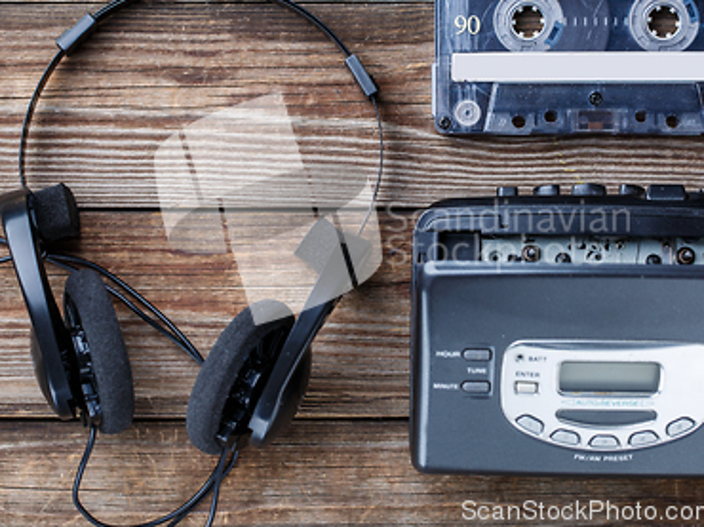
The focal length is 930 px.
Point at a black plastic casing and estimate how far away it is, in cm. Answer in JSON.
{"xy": [606, 316], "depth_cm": 25.9}
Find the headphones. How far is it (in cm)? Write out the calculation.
Position in the image: (90, 322)
Edge pixels: (105, 6), (212, 512)
Size in the image = √((212 - 105)² + (512 - 6)²) = 517 px
Physical size ≈ 15.1 cm
Distance from the camera = focal length · physical size / size in the image = 930 · 15.1 / 517 = 27.2 cm
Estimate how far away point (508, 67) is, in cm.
31.5
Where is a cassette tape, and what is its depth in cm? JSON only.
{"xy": [596, 33], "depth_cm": 31.7}
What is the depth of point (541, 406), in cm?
26.6
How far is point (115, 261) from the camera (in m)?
0.315
